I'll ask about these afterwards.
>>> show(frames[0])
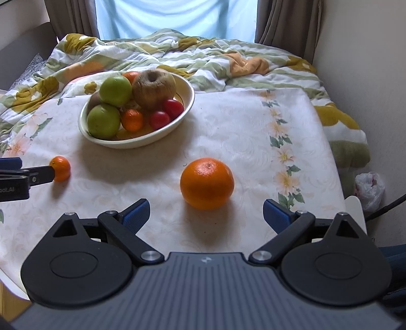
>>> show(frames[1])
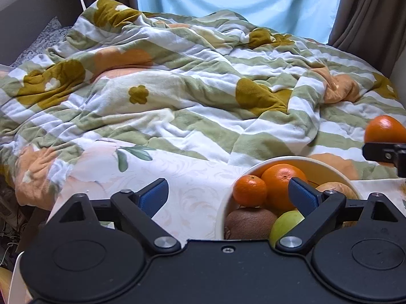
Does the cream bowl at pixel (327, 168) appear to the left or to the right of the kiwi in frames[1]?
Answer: right
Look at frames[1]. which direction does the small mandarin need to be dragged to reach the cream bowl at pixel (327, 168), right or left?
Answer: right
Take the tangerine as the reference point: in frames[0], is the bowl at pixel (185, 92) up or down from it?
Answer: up
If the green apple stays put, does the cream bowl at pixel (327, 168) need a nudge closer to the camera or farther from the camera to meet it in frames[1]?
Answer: closer
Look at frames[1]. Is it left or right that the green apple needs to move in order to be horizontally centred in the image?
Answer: left
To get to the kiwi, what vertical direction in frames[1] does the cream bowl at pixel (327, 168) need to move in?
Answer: down
